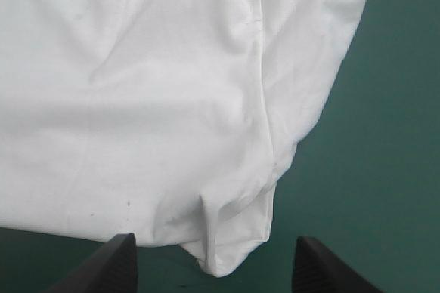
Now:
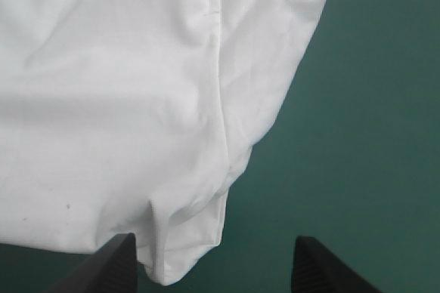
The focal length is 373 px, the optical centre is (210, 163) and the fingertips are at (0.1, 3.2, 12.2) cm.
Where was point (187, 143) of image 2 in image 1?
[233, 142]
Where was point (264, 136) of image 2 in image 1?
[308, 134]
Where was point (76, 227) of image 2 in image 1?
[136, 222]
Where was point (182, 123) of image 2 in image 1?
[229, 124]
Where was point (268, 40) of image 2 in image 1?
[309, 42]
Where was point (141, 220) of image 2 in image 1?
[193, 214]
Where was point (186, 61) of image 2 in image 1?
[231, 67]
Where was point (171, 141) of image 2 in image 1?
[219, 141]
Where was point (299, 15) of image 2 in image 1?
[339, 16]
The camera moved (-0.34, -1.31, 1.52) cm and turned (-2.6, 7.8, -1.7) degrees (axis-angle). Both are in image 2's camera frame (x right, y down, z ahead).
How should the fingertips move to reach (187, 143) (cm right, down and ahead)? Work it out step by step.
In image 1: (233, 142)
Lens distortion: small
Corrected for the turn = (233, 142) rotated by (2.6, -7.8, 1.7) degrees = (183, 125)
Parallax in y = 125 - 143 = -18 px
Pixels from centre = 125 - 163 = -38 px
Depth = (focal length * move down - pixels from centre * move ahead) / parallax = (373 * (-1.31) - (-38) * 1.52) / (-18) = (-488.63 - (-57.76)) / (-18) = -430.87 / (-18) = 23.9 cm
Right of the camera = (x - centre x) * depth / focal length = (187 - 210) * 23.9 / 373 = -1.5 cm
Down from the camera = (y - centre y) * depth / focal length = (143 - 163) * 23.9 / 373 = -1.3 cm
Offset = (right, down, depth) - fingertips = (-1.5, -1.3, 23.9) - (0.1, 3.2, 12.2) = (-1.6, -4.5, 11.7) cm
If I closed now, would that point be between the fingertips? no
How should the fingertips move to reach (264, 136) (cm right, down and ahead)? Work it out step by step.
In image 1: (308, 134)
Lens distortion: small
Corrected for the turn = (308, 134) rotated by (2.6, -7.8, 1.7) degrees = (257, 120)
Parallax in y = 120 - 136 = -16 px
Pixels from centre = 120 - 163 = -43 px
Depth = (focal length * move down - pixels from centre * move ahead) / parallax = (373 * (-1.31) - (-43) * 1.52) / (-16) = (-488.63 - (-65.36)) / (-16) = -423.27 / (-16) = 26.5 cm
Right of the camera = (x - centre x) * depth / focal length = (264 - 210) * 26.5 / 373 = 3.8 cm
Down from the camera = (y - centre y) * depth / focal length = (136 - 163) * 26.5 / 373 = -1.9 cm
Offset = (right, down, depth) - fingertips = (3.8, -1.9, 26.5) - (0.1, 3.2, 12.2) = (3.7, -5.1, 14.3) cm
If I closed now, would that point be between the fingertips? no
